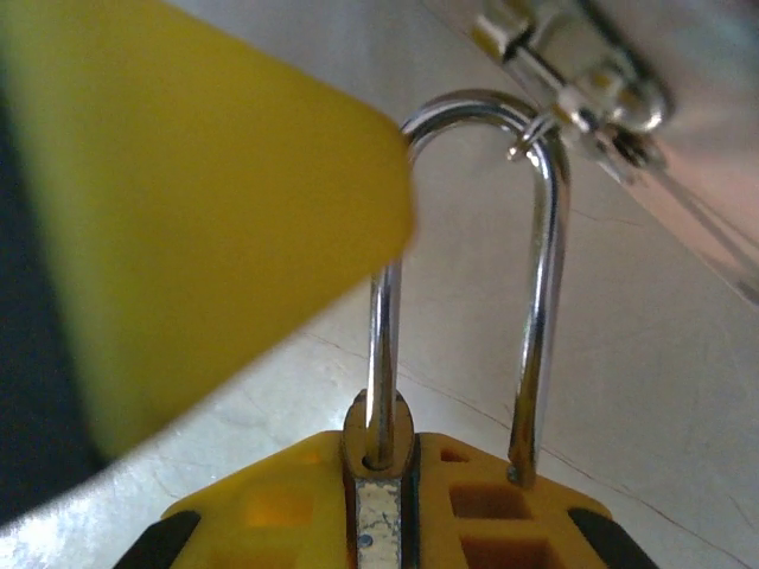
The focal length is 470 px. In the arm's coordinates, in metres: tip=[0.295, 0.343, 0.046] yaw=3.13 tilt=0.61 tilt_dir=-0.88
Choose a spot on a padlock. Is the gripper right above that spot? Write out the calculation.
Padlock: at (380, 528)
Going straight down, the gripper lands at: (430, 419)
Gap right in the picture ~ 0.008 m (measured in the arm's xy plane; from this camera angle, the point appears left of the landing spot)
Gap up in the picture ~ -0.003 m
Picture right, in the arm's axes = (cos(yaw), sin(yaw)) = (cos(3.13), sin(3.13)) = (-1.000, 0.012)
Picture up, in the arm's axes = (-sin(yaw), cos(yaw)) = (-0.012, -1.000)
Move = gap right * picture right + gap up * picture up = 0.008 * (-1.000, 0.012) + (-0.003) * (-0.012, -1.000) = (-0.008, 0.003) m
New position = tip + move = (0.295, 0.343) + (-0.008, 0.003) = (0.287, 0.346) m
Length of the move = sqrt((-0.008)**2 + 0.003**2) = 0.009 m
Lined up (within 0.02 m)? 0.009 < 0.02, so yes
